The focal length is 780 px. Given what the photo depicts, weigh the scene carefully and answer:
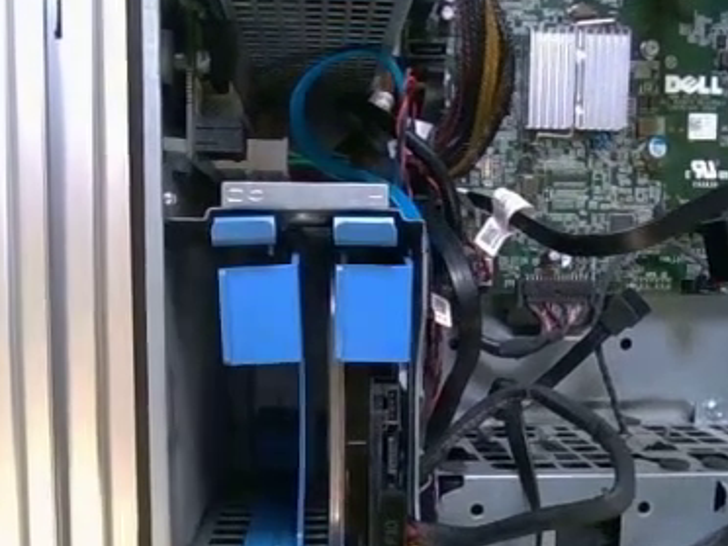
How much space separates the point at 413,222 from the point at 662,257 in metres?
0.188

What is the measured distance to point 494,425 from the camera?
0.347 metres

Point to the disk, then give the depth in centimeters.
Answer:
[372,316], 20.6 centimeters

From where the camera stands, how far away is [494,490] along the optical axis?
26.7cm

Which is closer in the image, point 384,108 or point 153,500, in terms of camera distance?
point 153,500

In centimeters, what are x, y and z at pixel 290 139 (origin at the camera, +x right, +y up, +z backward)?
(-2.5, 4.5, -27.1)

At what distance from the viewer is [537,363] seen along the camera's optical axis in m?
0.353

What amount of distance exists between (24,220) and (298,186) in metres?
0.202

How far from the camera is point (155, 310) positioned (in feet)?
0.629

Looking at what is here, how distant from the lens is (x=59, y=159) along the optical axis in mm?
355

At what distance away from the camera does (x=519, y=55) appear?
1.139ft

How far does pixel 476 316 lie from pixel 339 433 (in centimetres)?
5.8

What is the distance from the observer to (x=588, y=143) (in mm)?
349

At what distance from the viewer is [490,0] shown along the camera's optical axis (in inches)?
10.58

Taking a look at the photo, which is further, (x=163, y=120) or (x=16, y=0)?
(x=16, y=0)

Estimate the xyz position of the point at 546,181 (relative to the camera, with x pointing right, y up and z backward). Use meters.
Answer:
(0.081, 0.040, -0.348)

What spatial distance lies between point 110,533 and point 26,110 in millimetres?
199

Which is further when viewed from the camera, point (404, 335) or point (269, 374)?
point (269, 374)
